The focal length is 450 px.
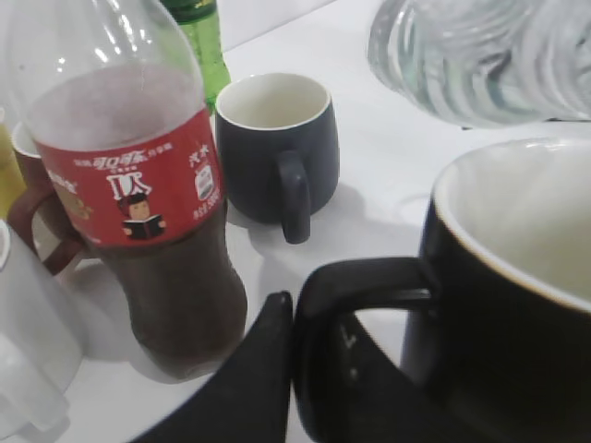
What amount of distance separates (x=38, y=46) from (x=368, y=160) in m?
0.28

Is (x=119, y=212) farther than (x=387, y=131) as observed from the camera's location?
No

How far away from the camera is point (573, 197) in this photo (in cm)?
13.3

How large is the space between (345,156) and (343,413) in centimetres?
32.2

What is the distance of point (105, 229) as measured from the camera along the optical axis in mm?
161

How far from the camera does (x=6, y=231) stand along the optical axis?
216 millimetres

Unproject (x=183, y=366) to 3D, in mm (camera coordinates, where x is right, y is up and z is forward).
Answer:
(-57, -81, 231)

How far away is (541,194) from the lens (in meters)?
0.13

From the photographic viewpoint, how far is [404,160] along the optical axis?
0.38 m

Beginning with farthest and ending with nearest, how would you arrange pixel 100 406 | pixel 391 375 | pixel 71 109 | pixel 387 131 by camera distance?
pixel 387 131 → pixel 100 406 → pixel 71 109 → pixel 391 375

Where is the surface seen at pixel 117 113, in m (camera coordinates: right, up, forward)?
(-0.055, 0.029, 0.142)

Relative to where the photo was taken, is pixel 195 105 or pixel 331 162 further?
pixel 331 162

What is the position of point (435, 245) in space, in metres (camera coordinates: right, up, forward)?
(0.031, -0.009, 0.101)

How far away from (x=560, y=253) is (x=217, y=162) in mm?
123

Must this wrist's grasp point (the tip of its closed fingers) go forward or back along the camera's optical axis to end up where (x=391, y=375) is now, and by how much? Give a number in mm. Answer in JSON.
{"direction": "back", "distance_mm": 40}

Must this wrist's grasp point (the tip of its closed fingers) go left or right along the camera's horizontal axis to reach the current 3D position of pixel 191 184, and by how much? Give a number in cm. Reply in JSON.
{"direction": "left", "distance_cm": 4.0}

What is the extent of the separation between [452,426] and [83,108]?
131 mm

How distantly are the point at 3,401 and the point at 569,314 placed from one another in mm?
204

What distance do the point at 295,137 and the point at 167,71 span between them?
13.5cm

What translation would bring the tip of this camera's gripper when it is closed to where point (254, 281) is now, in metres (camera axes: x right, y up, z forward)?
(-0.029, -0.013, 0.171)

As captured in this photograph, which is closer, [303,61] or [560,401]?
[560,401]

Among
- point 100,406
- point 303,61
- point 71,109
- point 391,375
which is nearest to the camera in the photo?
point 391,375

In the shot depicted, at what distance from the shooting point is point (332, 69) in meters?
0.50

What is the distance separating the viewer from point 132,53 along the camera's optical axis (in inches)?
5.79

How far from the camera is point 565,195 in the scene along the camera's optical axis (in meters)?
0.13

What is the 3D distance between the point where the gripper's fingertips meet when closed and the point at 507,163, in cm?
7.5

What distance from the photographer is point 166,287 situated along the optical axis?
0.19 m
